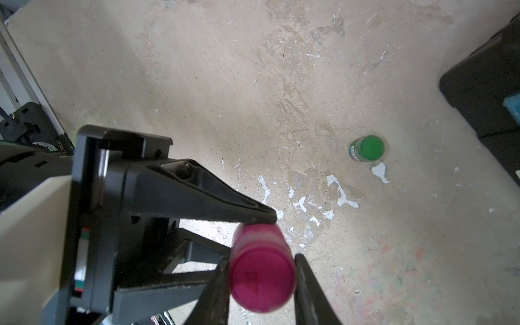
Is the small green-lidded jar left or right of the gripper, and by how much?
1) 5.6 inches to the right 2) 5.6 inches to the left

1

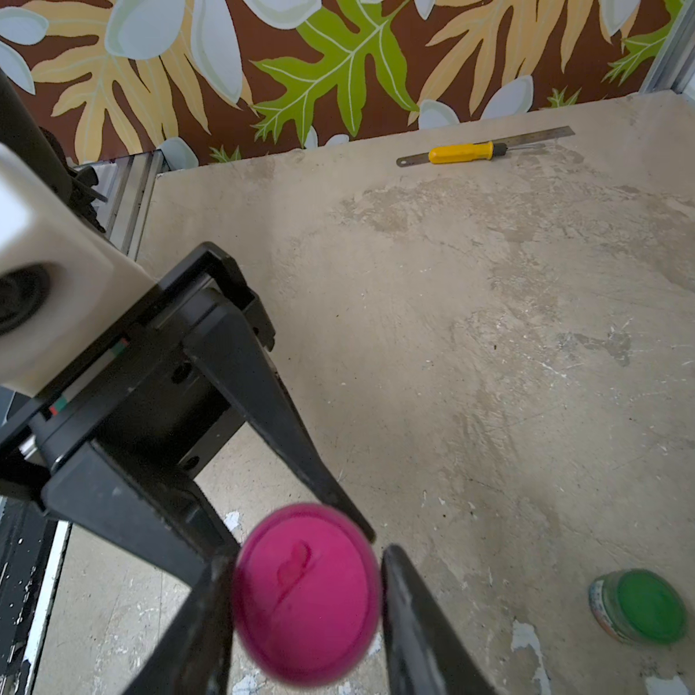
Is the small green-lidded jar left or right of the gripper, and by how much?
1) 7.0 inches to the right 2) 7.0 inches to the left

1

